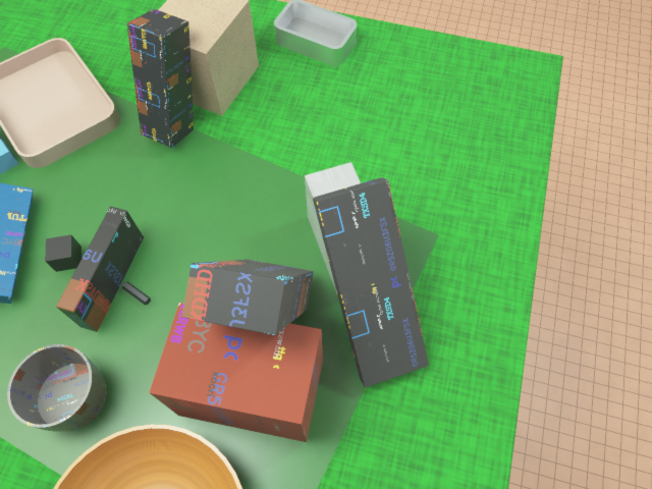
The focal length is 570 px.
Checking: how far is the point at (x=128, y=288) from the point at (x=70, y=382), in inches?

4.1 inches

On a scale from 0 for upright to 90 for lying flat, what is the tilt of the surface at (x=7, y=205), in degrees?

63°

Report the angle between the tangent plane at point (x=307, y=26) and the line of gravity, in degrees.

89°

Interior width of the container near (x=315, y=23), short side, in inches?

1.9 inches

